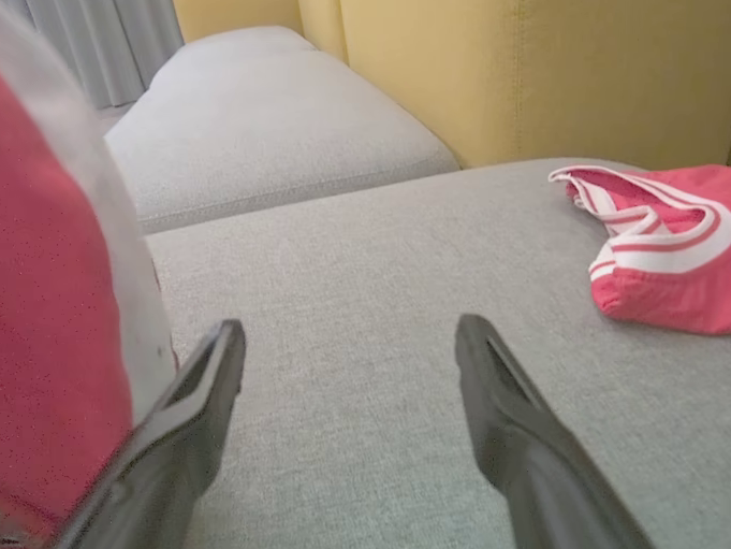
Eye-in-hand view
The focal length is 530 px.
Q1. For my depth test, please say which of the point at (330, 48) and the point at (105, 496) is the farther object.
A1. point at (330, 48)

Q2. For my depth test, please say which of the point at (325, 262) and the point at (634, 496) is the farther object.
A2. point at (325, 262)

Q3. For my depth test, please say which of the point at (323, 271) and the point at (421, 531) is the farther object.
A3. point at (323, 271)

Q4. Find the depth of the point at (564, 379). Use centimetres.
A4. 23.5

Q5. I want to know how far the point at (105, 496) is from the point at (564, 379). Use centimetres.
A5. 20.8

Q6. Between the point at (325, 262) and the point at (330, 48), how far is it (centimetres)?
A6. 164.9

